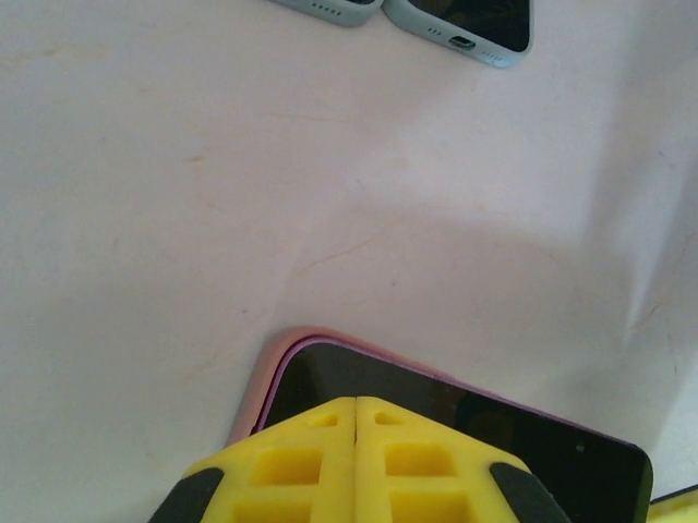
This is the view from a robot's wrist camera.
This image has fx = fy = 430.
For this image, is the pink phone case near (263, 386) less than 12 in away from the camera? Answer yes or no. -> yes
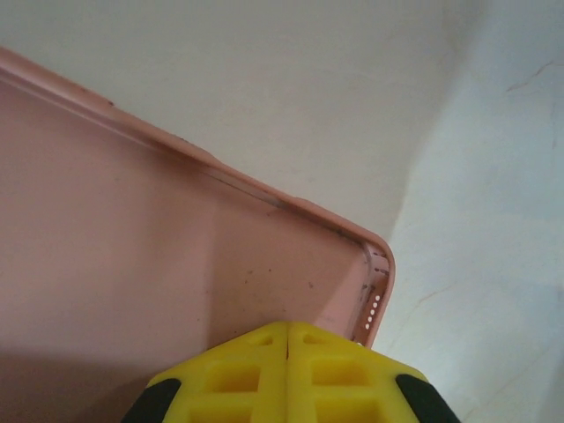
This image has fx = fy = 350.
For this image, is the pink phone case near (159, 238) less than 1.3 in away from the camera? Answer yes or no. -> no
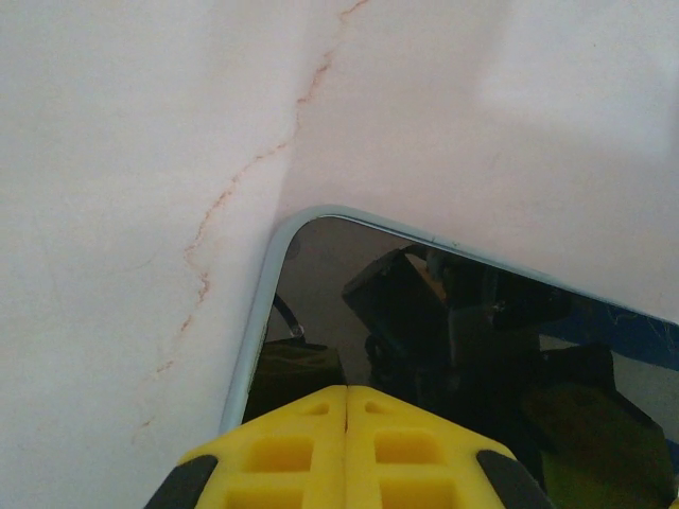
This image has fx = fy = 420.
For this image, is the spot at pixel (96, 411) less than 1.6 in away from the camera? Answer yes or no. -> no
